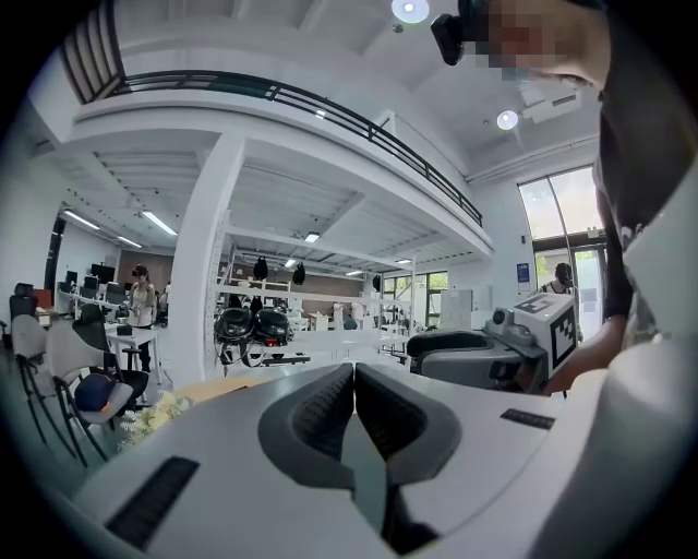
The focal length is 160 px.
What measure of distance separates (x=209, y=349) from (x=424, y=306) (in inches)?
219.33

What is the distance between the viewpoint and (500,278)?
3189mm

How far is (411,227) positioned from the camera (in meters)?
2.970

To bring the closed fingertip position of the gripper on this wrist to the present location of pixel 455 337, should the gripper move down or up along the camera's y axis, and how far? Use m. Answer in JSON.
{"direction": "down", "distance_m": 0.020}

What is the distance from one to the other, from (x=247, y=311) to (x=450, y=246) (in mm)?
4239

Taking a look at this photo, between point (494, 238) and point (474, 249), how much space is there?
119.4 cm

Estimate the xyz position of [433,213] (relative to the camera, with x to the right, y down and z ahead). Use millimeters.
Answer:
(1148, -926, 2054)

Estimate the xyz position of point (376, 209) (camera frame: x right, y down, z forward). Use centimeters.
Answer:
(41.1, -112.3, 246.3)

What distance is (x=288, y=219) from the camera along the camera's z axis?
2.932 meters

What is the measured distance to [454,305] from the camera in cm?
383.8

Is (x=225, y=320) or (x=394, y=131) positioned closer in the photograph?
(x=225, y=320)

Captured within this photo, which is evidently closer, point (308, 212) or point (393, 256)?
point (308, 212)

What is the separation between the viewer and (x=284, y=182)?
75.23 inches

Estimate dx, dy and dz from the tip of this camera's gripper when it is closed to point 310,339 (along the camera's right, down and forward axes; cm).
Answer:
(-39.0, 50.4, 136.9)

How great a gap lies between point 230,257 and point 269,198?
1334mm

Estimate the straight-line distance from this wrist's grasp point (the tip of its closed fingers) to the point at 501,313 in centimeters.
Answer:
19.5

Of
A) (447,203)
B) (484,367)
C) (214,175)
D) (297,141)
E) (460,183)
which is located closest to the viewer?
(484,367)

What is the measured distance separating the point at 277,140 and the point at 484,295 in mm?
4707

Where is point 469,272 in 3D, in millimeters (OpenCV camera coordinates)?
(3218, -208, 3901)

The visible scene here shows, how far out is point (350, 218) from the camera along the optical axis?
286.1 centimetres

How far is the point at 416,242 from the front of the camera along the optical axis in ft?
11.387

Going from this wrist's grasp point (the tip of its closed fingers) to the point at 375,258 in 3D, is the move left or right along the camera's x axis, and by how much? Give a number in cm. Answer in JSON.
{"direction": "right", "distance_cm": 24.5}

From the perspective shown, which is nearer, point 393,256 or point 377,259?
point 377,259

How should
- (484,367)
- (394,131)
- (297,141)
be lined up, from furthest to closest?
1. (394,131)
2. (297,141)
3. (484,367)

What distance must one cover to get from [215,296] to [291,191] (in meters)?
1.797

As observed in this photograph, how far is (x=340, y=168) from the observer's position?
4.537 ft

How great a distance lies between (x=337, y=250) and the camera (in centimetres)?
143.8
